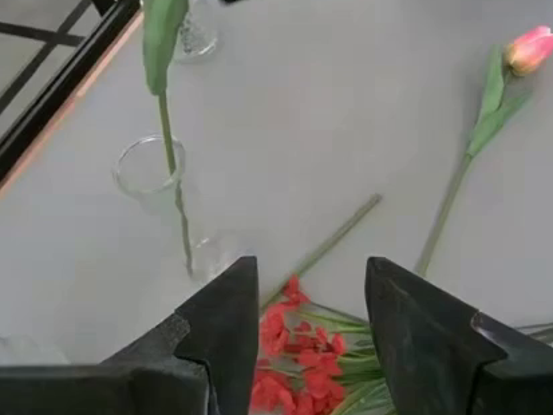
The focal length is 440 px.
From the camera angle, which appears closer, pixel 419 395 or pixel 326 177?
pixel 419 395

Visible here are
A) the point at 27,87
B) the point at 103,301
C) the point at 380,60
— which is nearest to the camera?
the point at 103,301

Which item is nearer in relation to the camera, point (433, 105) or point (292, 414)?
point (292, 414)

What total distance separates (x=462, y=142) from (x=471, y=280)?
133 millimetres

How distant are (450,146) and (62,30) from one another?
2257mm

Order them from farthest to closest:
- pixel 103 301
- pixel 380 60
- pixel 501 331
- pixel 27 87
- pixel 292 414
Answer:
1. pixel 27 87
2. pixel 380 60
3. pixel 103 301
4. pixel 292 414
5. pixel 501 331

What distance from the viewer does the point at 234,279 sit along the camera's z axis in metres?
0.092

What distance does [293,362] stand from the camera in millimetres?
304

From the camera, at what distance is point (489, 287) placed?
0.335 metres

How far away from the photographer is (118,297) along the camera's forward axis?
15.17 inches

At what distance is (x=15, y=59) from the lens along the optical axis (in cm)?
205.8

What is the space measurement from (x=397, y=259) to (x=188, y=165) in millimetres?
225

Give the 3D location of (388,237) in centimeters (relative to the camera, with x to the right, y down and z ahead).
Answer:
(9.5, 2.5, 36.9)

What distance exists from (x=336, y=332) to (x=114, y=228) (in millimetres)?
237

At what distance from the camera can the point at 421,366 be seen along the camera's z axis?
75 millimetres

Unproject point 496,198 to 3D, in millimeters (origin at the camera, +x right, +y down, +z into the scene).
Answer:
(187, -7, 369)

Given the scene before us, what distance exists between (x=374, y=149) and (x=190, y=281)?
0.687 ft

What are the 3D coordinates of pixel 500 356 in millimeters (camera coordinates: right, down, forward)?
(31, 21, 60)

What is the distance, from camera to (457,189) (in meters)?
0.379

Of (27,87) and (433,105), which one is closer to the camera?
(433,105)

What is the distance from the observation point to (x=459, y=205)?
0.371m

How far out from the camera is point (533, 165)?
14.84 inches

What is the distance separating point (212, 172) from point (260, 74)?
135 millimetres
